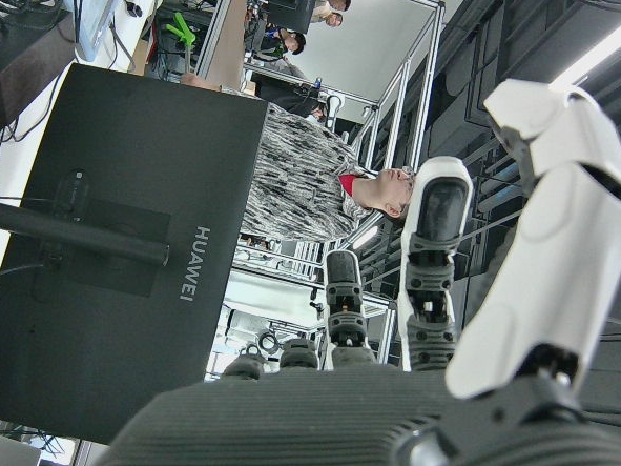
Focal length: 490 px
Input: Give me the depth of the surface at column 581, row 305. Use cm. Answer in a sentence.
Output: Looking through the camera, the surface at column 581, row 305 is about 10 cm away.
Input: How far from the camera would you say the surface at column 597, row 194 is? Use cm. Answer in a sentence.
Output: From where the picture was taken, the surface at column 597, row 194 is about 11 cm away.
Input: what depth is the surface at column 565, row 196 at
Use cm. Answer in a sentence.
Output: Looking through the camera, the surface at column 565, row 196 is about 11 cm away.
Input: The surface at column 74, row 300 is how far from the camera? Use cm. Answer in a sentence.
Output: The range from the camera to the surface at column 74, row 300 is 68 cm.
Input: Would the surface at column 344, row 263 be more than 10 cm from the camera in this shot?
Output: Yes
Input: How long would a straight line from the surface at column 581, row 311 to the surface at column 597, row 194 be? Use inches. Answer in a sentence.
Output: The actual distance between the surface at column 581, row 311 and the surface at column 597, row 194 is close to 1 in.
